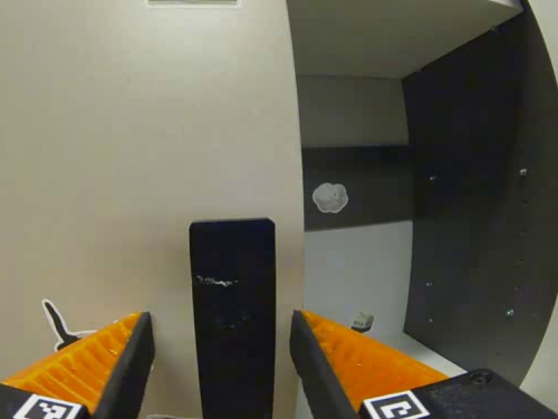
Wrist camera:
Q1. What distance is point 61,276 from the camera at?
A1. Estimated at 14.0 centimeters.

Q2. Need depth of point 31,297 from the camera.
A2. Depth: 13.8 centimeters.

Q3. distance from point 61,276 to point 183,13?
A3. ~15.2 centimeters

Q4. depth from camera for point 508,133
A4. Approximately 28.5 centimeters.

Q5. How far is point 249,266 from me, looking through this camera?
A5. I'd estimate 11.9 centimeters.

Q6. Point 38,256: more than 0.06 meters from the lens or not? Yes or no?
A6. yes

